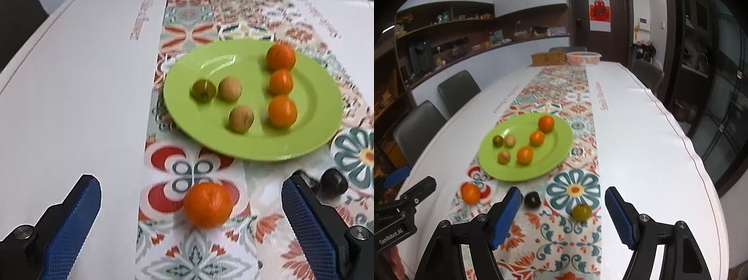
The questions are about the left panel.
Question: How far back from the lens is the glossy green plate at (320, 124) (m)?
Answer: About 0.272 m

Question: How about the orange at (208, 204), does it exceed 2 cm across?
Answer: Yep

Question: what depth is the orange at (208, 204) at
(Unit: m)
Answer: About 0.197 m

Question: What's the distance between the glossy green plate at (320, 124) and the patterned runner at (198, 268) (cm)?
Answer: About 19.5 cm

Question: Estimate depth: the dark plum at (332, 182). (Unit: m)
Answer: About 0.215 m

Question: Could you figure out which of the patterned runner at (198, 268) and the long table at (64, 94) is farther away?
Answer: The long table

